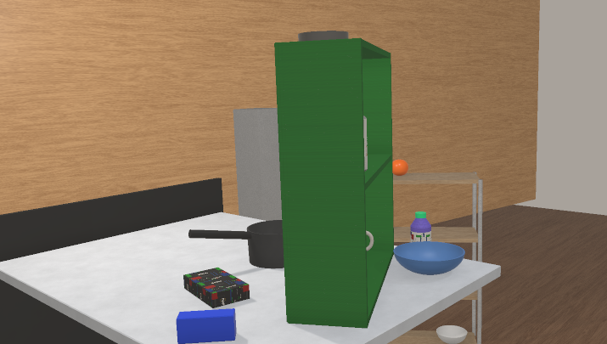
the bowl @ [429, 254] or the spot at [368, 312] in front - the spot at [368, 312]
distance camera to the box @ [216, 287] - 1.29 m
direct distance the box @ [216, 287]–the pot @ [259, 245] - 0.26 m
